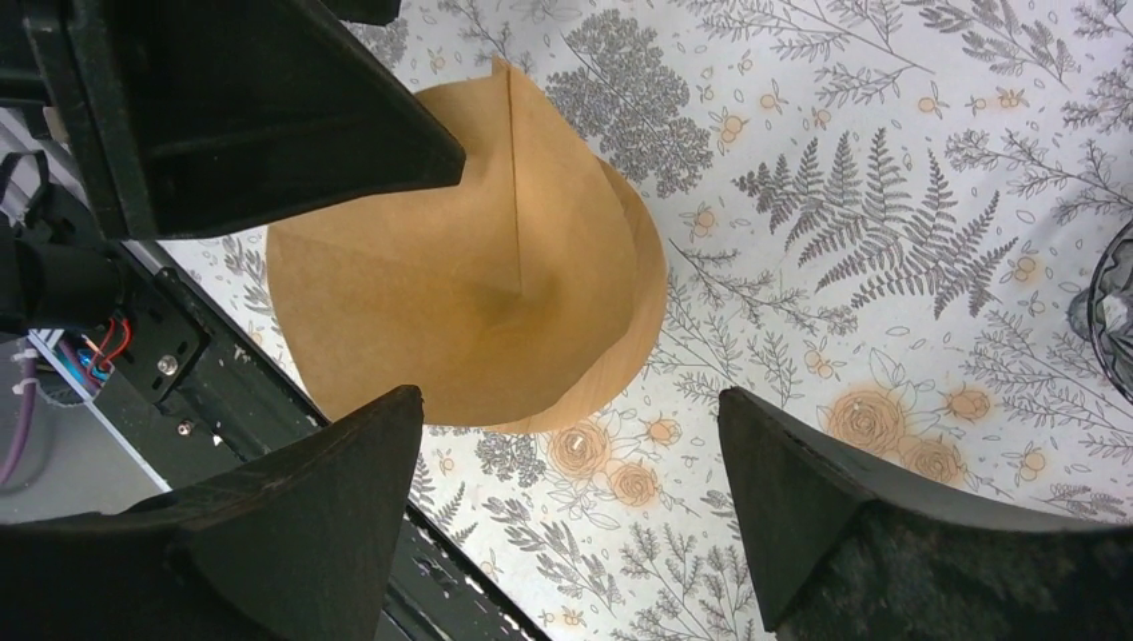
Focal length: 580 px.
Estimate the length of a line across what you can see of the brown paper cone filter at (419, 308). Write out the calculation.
Actual size ≈ 10.7 cm
Edges: (315, 402), (591, 156)
Size in the image = sqrt((591 - 315)^2 + (402 - 156)^2) = 370 px
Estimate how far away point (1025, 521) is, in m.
0.063
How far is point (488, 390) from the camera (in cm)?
18.1
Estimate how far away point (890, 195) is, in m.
0.334
